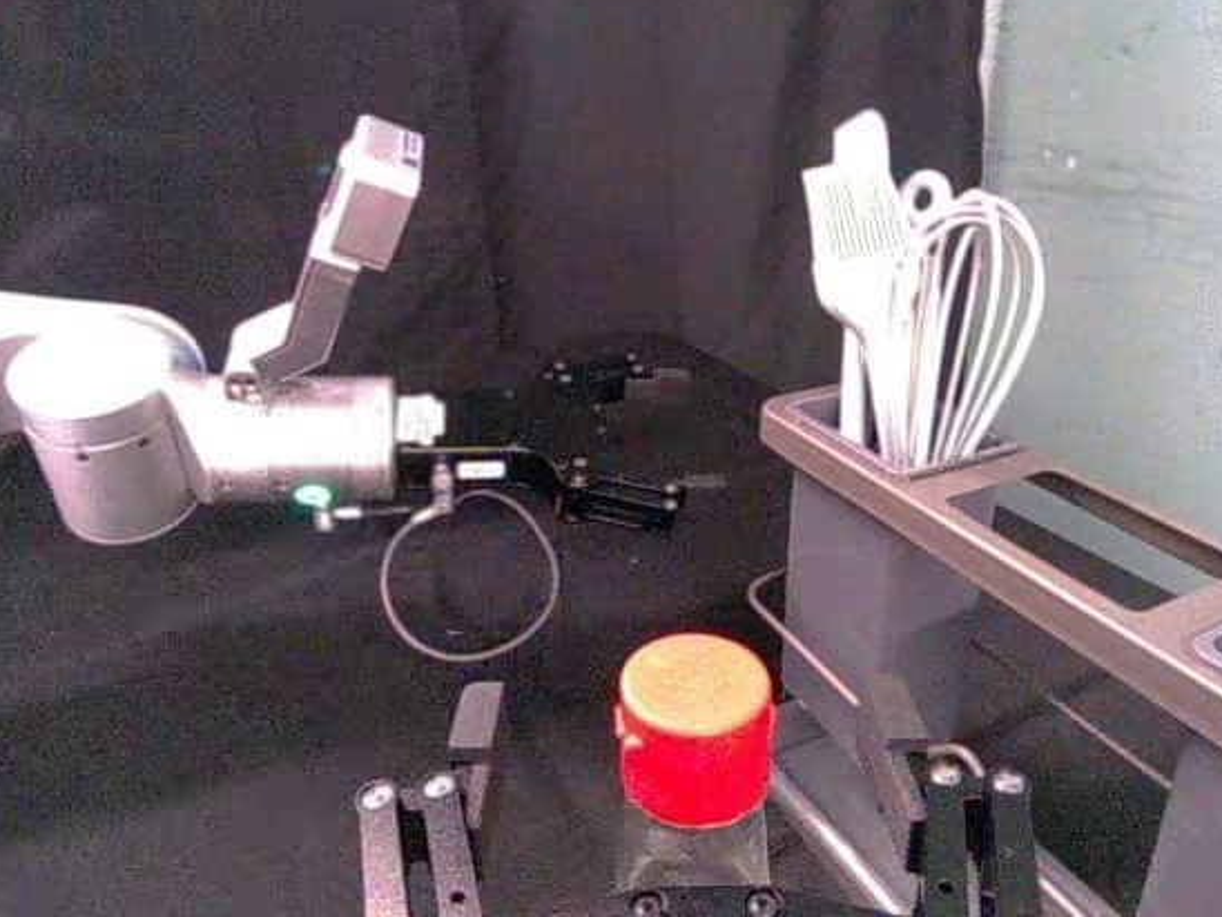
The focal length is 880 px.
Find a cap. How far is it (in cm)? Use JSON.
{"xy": [696, 715], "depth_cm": 15.7}
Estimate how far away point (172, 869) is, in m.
0.326
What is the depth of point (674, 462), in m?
0.643
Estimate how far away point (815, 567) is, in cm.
31.8
